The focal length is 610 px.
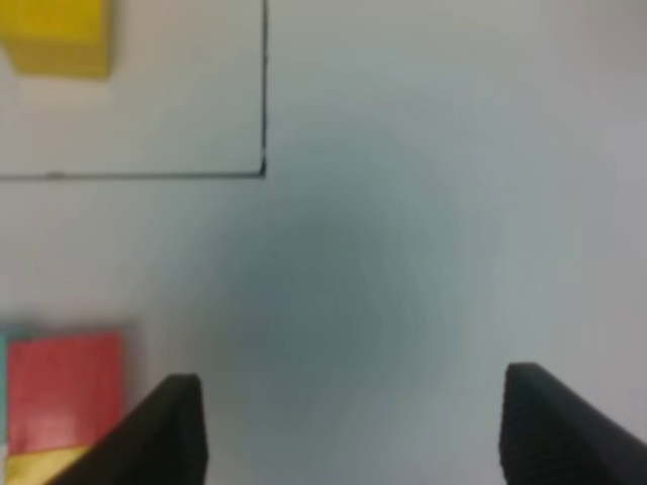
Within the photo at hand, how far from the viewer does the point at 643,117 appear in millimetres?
300

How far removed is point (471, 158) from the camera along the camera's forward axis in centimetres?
28.5

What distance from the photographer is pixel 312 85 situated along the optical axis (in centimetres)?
27.9

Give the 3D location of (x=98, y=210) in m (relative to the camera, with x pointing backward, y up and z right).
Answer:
(-0.255, 0.015, -0.092)

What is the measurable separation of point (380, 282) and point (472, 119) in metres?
0.090

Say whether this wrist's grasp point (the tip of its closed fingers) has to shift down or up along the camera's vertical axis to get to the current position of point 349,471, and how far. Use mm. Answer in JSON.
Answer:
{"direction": "down", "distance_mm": 62}

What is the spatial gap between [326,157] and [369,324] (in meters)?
0.077

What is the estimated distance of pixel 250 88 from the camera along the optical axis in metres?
0.273

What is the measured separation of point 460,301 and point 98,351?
151 mm

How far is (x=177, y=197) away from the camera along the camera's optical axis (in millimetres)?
261

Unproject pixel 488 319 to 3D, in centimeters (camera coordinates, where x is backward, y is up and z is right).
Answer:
(-27.1, -3.3, 7.4)

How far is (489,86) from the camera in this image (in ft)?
0.959

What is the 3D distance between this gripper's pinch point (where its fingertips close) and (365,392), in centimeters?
14.3

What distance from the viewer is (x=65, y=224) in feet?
0.825

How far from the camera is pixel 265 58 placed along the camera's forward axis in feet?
0.910

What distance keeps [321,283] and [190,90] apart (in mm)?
102

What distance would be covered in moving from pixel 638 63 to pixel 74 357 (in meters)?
0.291

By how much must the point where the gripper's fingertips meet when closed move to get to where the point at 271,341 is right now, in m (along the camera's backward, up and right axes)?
(-0.140, -0.010, -0.026)

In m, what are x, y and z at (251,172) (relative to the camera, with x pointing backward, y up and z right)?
(-0.269, 0.033, -0.031)

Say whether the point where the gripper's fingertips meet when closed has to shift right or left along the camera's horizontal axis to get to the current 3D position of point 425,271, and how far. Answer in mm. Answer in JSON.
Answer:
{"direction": "right", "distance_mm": 42}

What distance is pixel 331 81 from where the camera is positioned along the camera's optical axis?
28.1 centimetres

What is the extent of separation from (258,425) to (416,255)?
10.0cm
